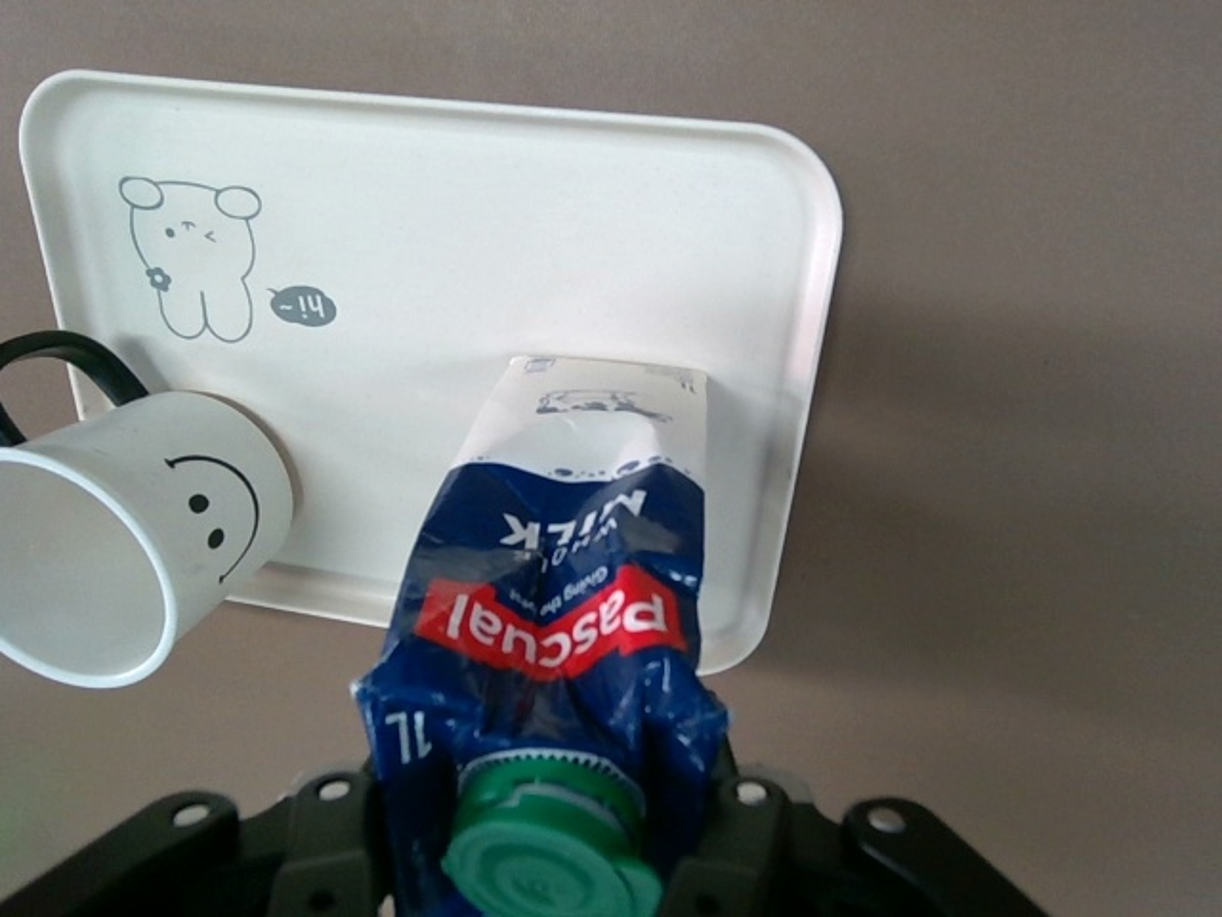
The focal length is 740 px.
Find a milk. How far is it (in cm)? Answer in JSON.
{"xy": [552, 574], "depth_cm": 14.0}
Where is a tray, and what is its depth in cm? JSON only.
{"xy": [480, 230], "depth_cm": 27.4}
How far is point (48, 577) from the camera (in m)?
0.279
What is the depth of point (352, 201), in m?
0.277
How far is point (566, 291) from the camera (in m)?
0.277
